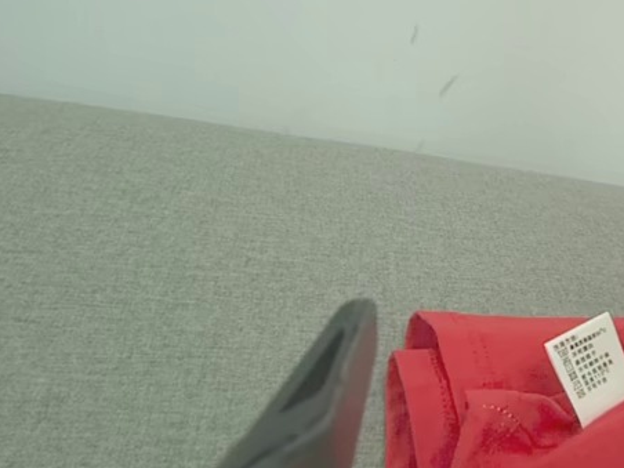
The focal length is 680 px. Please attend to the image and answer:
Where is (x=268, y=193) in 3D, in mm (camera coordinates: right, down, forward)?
(-19, -19, 347)

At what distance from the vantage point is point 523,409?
0.639 ft

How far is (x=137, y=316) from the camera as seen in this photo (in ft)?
0.870

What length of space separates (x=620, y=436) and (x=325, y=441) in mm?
146

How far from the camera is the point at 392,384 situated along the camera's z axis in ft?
0.774

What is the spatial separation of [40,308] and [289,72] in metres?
0.305

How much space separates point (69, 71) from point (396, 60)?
0.223 meters

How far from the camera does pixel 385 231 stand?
0.326 meters

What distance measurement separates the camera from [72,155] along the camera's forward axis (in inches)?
14.25

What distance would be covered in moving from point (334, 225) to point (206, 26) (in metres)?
0.245

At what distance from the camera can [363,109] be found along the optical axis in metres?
0.535

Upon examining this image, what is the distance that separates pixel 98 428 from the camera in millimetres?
224

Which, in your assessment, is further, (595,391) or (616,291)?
(616,291)

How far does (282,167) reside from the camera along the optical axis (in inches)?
14.76

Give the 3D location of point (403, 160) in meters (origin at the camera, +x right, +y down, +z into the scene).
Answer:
(0.054, -0.043, 0.402)

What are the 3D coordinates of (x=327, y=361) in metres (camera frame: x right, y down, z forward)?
(0.002, 0.018, 0.098)

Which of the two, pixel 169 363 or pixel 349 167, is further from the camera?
pixel 349 167

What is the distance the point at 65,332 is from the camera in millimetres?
258

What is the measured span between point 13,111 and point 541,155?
365 millimetres

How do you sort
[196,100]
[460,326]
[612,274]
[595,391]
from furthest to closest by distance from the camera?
[196,100] > [612,274] > [460,326] > [595,391]

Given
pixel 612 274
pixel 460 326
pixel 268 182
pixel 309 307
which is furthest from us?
pixel 268 182

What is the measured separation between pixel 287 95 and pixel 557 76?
20.6 cm

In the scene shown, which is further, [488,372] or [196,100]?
[196,100]
